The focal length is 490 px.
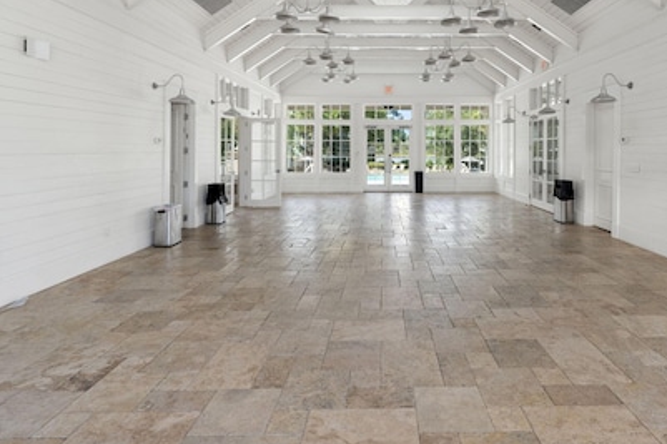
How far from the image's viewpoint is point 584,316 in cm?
365

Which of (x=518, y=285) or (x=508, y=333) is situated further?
(x=518, y=285)

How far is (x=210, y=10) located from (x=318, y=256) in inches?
186

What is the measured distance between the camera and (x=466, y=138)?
14.8 m

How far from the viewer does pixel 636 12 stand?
5.93 m

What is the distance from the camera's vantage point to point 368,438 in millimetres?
2220

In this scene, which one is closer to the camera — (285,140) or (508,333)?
(508,333)

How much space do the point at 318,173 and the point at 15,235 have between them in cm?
1111

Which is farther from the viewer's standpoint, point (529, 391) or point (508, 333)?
point (508, 333)

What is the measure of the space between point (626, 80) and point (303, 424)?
6521 millimetres

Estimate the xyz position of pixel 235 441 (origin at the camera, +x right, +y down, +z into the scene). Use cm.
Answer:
(-41, 93, 226)

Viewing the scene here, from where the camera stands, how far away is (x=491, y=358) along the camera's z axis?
298 centimetres

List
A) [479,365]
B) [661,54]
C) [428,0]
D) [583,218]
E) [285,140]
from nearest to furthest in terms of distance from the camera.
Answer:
[479,365] → [661,54] → [583,218] → [428,0] → [285,140]

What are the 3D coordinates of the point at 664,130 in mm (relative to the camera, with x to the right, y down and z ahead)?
(4071, -1116, 5483)

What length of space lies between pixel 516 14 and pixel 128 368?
8.88m

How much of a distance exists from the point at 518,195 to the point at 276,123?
6565 millimetres

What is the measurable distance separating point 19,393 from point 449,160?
1352 cm

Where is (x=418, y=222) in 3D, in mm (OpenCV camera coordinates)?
(1582, -18, 8810)

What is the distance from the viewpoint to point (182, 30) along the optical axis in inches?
297

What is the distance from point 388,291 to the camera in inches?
176

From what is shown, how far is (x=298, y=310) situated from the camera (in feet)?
13.3

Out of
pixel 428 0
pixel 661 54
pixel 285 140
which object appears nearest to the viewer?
pixel 661 54

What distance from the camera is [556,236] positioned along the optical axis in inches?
278
